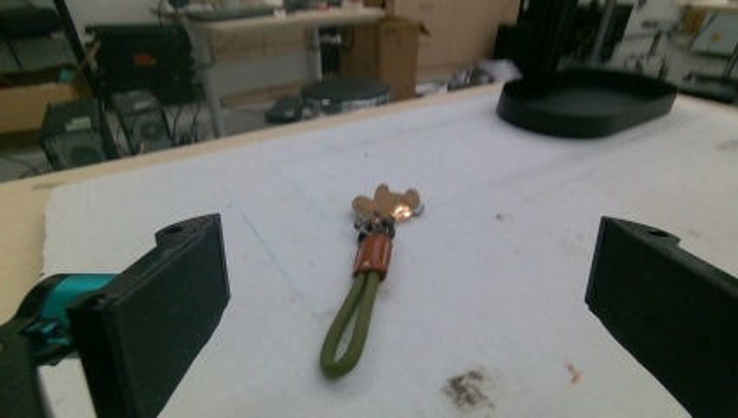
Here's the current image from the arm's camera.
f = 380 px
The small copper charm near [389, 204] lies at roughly 304 mm from the camera.
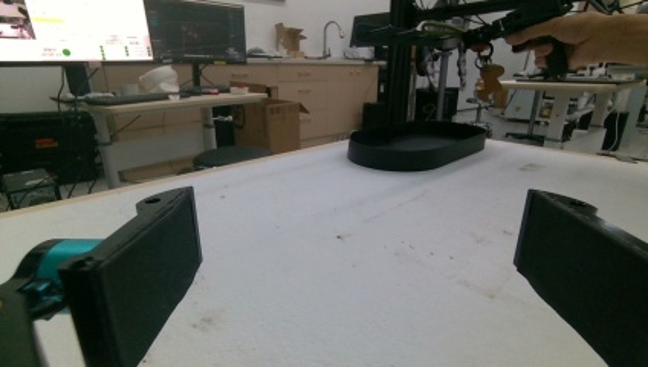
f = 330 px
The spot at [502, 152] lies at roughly 561 mm from the camera.
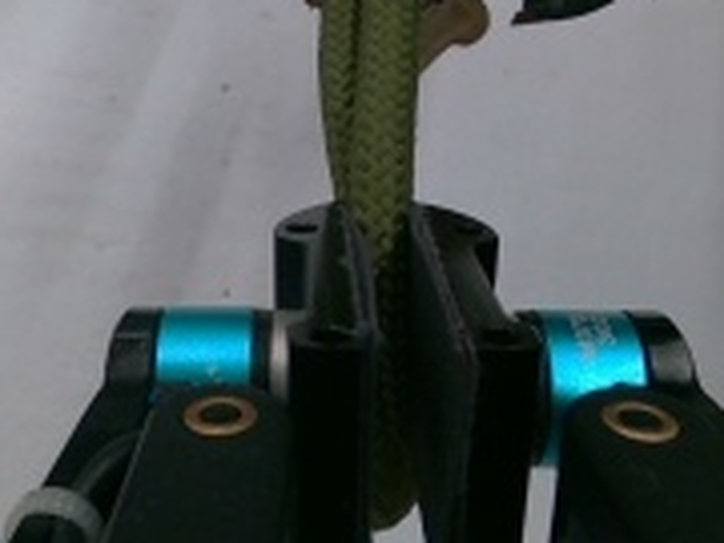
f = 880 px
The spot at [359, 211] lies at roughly 93 mm from the camera.
